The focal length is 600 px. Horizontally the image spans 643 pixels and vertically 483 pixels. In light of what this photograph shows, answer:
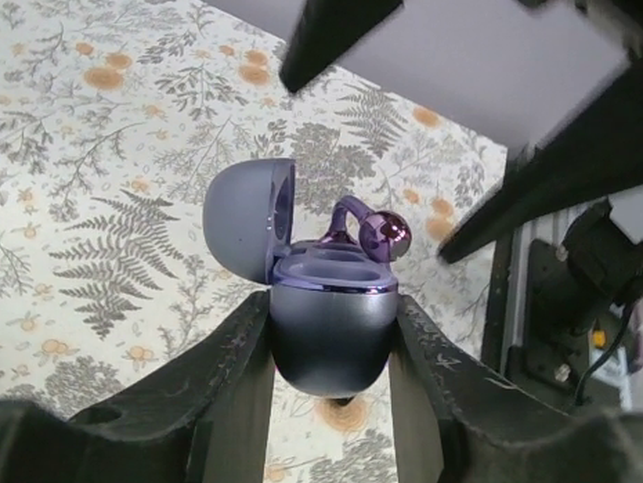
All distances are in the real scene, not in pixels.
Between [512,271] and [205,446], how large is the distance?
617mm

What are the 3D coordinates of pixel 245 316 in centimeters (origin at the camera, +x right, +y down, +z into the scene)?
(-1.6, 1.5, 12.4)

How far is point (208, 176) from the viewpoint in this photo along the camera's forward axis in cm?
59.9

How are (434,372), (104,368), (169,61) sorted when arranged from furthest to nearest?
(169,61)
(104,368)
(434,372)

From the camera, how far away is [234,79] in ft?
2.375

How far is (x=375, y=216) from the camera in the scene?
0.481ft

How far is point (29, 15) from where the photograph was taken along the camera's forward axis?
68.0 centimetres

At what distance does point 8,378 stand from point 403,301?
0.368m

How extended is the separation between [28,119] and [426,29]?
1.651ft

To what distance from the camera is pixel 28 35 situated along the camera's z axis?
654 millimetres

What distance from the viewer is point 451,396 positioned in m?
0.083

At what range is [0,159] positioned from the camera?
0.530 m

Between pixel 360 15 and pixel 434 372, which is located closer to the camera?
pixel 434 372

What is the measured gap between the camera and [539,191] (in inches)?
5.84

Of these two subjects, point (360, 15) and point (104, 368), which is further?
point (104, 368)

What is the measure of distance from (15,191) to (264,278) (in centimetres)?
46.4

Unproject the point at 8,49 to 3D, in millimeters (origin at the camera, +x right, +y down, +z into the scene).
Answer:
(-330, -203, 631)

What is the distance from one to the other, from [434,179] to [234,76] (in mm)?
275

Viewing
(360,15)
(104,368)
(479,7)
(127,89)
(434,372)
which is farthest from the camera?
(479,7)

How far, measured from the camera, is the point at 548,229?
0.719m

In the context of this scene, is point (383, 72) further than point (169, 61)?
Yes

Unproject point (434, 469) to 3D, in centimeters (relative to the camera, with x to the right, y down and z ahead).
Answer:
(1.6, 3.2, 8.2)

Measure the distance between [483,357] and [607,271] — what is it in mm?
137
